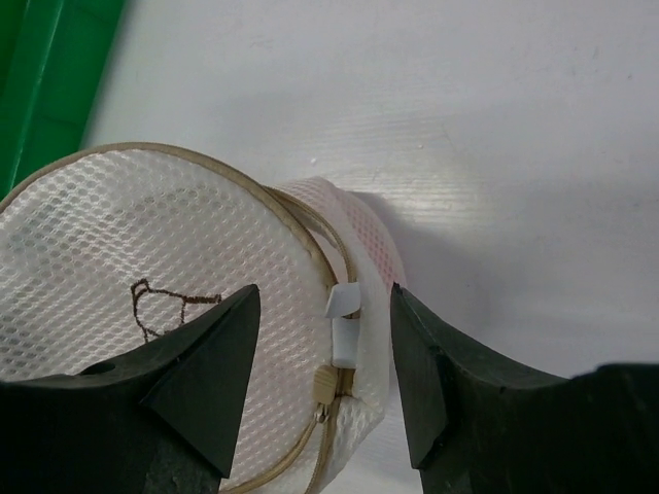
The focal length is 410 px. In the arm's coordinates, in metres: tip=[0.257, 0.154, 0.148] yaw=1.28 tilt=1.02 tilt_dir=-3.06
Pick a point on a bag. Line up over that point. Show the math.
Bag: at (129, 237)
Where the gripper would land: (341, 292)
Error right in the image: about -0.081 m
Error up in the image: about 0.023 m
Image right, in the arm's axes = (cos(yaw), sin(yaw)) = (cos(1.28), sin(1.28)) = (0.287, 0.958)
Image up, in the arm's axes = (-sin(yaw), cos(yaw)) = (-0.958, 0.287)
Move = error right * image right + error up * image up = -0.081 * (0.287, 0.958) + 0.023 * (-0.958, 0.287) = (-0.045, -0.071) m
Target = tip + move = (0.257, 0.154) + (-0.045, -0.071) = (0.212, 0.083) m
Distance to move = sqrt((-0.045)^2 + (-0.071)^2) = 0.084 m
Lined up before moving (within 0.02 m)? 0.084 >= 0.02, so no
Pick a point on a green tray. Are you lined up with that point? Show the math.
Green tray: at (56, 41)
Where the gripper would land: (341, 292)
Error right in the image: about -0.372 m
Error up in the image: about 0.236 m
Image right, in the arm's axes = (cos(yaw), sin(yaw)) = (cos(1.28), sin(1.28)) = (0.287, 0.958)
Image up, in the arm's axes = (-sin(yaw), cos(yaw)) = (-0.958, 0.287)
Move = error right * image right + error up * image up = -0.372 * (0.287, 0.958) + 0.236 * (-0.958, 0.287) = (-0.333, -0.289) m
Target = tip + move = (0.257, 0.154) + (-0.333, -0.289) = (-0.076, -0.135) m
Distance to move = sqrt((-0.333)^2 + (-0.289)^2) = 0.441 m
Lined up (within 0.02 m)? 0.441 >= 0.02, so no
